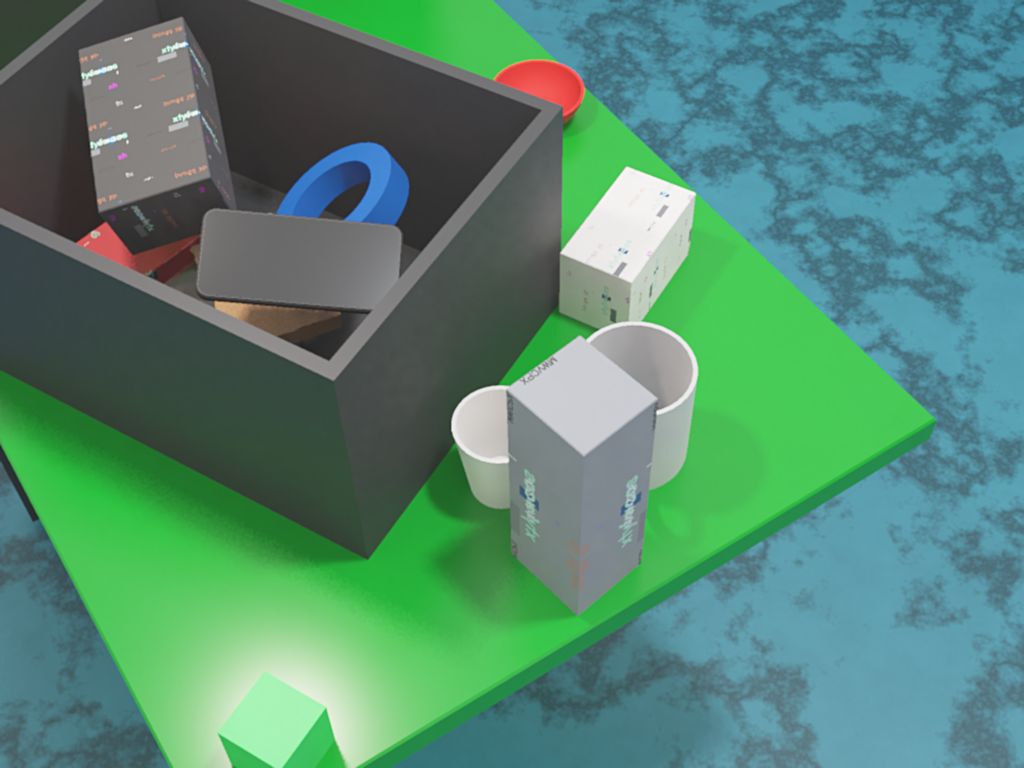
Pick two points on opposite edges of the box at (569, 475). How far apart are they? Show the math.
True size ≈ 9.8 cm
Opposite edges: (509, 478), (650, 473)
Apparent size = sqrt((650 - 509)^2 + (478 - 473)^2) = 141 px
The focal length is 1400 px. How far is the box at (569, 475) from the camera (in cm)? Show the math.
Depth = focal length * true size / apparent size = 1400 * 9.8 / 141 = 97.3 cm
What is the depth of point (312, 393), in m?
0.91
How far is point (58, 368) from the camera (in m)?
1.11
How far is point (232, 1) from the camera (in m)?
1.14
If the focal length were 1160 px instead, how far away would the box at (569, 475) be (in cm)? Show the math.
Depth = focal length * true size / apparent size = 1160 * 9.8 / 141 = 80.6 cm
